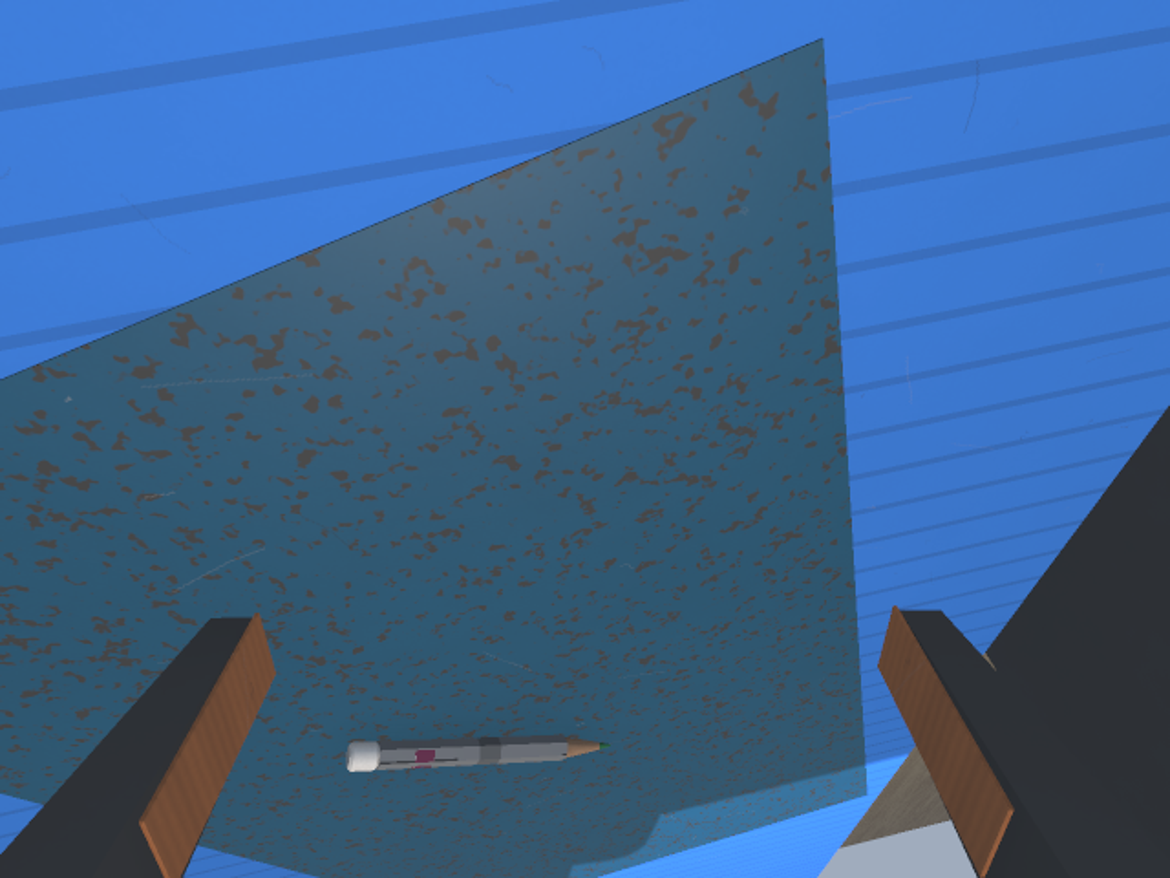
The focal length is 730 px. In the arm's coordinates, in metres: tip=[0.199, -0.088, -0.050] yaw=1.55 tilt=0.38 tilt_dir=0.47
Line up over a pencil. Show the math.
Pencil: at (463, 752)
Going straight down, the gripper lands at: (541, 466)
Error right in the picture ≈ -0.032 m
Error up in the picture ≈ -0.131 m
Picture right, in the arm's axes = (cos(yaw), sin(yaw)) = (cos(1.55), sin(1.55)) = (0.021, 1.000)
Picture up, in the arm's axes = (-sin(yaw), cos(yaw)) = (-1.000, 0.021)
Move = error right · picture right + error up · picture up = -0.032 · (0.021, 1.000) + (-0.131) · (-1.000, 0.021) = (0.130, -0.035) m
New position = tip + move = (0.199, -0.088) + (0.130, -0.035) = (0.329, -0.123) m
Distance to move = √(0.130² + (-0.035)²) = 0.135 m
Lined up before the move (within 0.02 m)? 0.135 ≥ 0.02, so no
